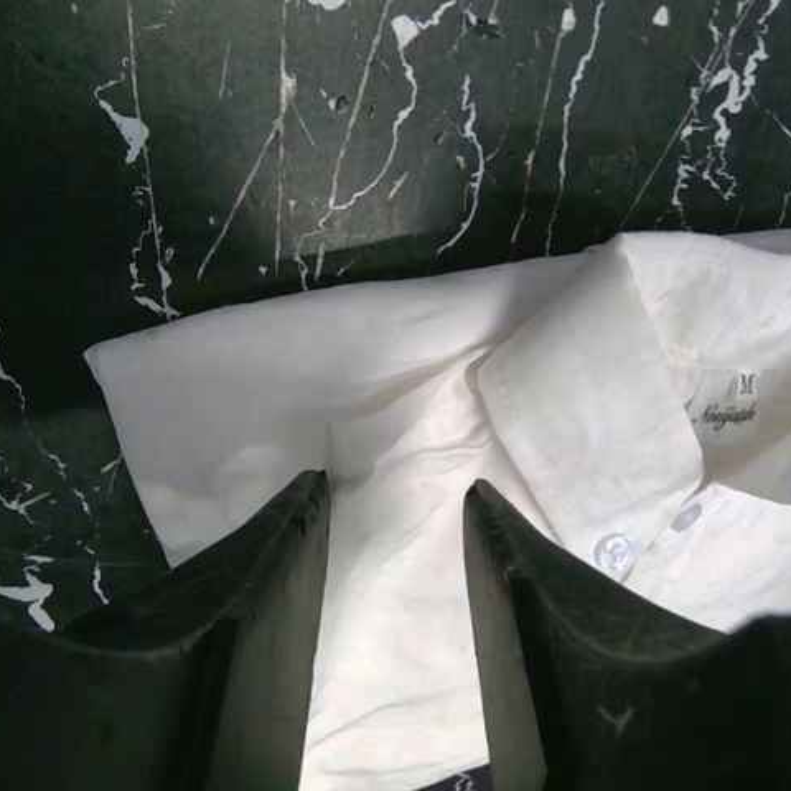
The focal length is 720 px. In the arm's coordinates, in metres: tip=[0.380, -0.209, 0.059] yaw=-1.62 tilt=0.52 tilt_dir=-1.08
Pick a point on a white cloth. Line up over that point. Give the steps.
White cloth: at (549, 378)
Spot straight below the gripper: (345, 420)
Offset right in the picture ≈ 0.044 m
Offset up in the picture ≈ 0.010 m
Picture right, in the arm's axes = (cos(yaw), sin(yaw)) = (cos(-1.62), sin(-1.62)) = (-0.049, -0.999)
Picture up, in the arm's axes = (-sin(yaw), cos(yaw)) = (0.999, -0.049)
Move = offset right × picture right + offset up × picture up = 0.044 × (-0.049, -0.999) + 0.010 × (0.999, -0.049) = (0.008, -0.044) m
Target = tip + move = (0.380, -0.209) + (0.008, -0.044) = (0.388, -0.253) m
Length of the move = √(0.008² + (-0.044)²) = 0.045 m
Lined up before the move (within 0.02 m)? 0.045 ≥ 0.02, so no
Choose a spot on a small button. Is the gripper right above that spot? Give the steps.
Small button: at (613, 547)
Spot straight below the gripper: (345, 420)
Offset right in the picture ≈ 0.069 m
Offset up in the picture ≈ -0.051 m
Picture right, in the arm's axes = (cos(yaw), sin(yaw)) = (cos(-1.62), sin(-1.62)) = (-0.049, -0.999)
Picture up, in the arm's axes = (-sin(yaw), cos(yaw)) = (0.999, -0.049)
Move = offset right × picture right + offset up × picture up = 0.069 × (-0.049, -0.999) + (-0.051) × (0.999, -0.049) = (-0.054, -0.066) m
Target = tip + move = (0.380, -0.209) + (-0.054, -0.066) = (0.326, -0.275) m
Length of the move = √((-0.054)² + (-0.066)²) = 0.085 m
Lined up (within 0.02 m)? 0.085 ≥ 0.02, so no
